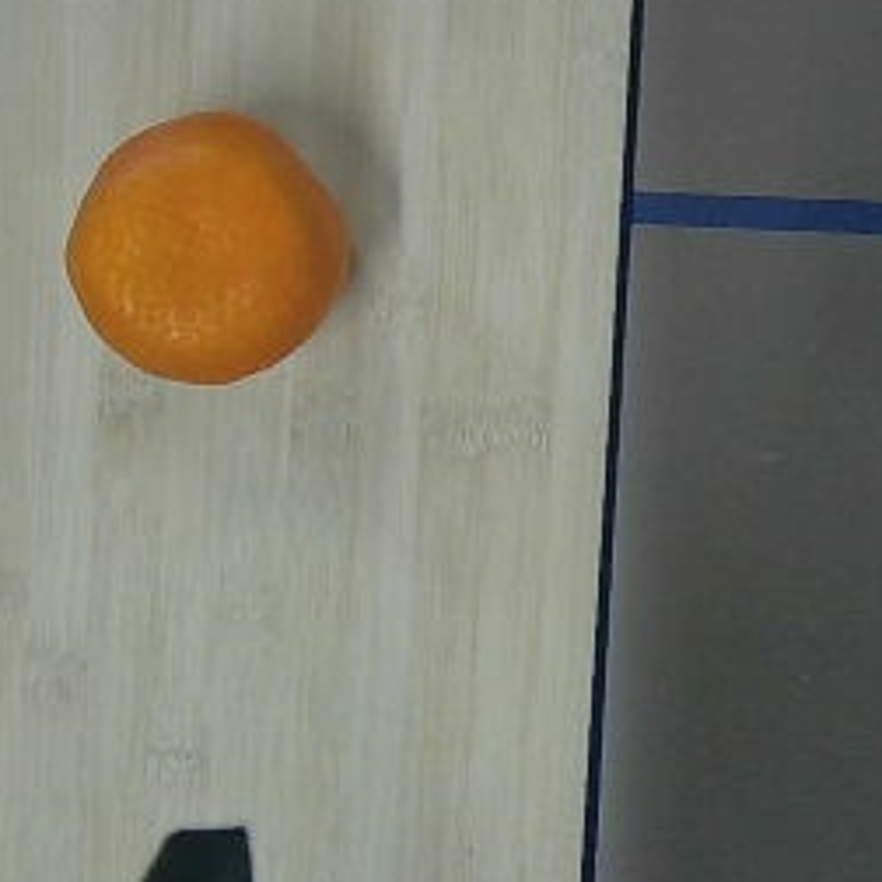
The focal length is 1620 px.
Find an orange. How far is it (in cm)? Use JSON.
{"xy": [204, 250], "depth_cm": 41.4}
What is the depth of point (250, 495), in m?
0.487
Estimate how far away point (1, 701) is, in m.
0.491
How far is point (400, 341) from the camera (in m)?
0.484
